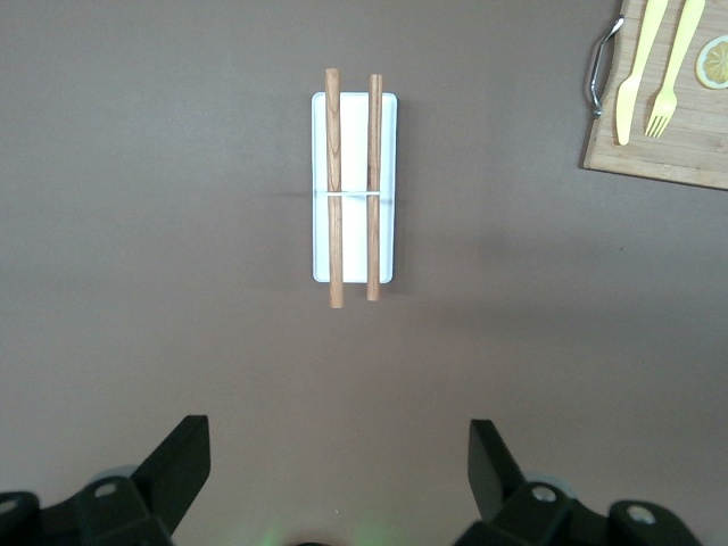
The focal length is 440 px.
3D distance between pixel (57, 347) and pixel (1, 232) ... 6.7 inches
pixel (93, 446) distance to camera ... 25.8 inches
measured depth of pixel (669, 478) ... 26.0 inches
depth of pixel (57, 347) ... 24.5 inches
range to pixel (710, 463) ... 25.8 inches
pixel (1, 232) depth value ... 23.1 inches
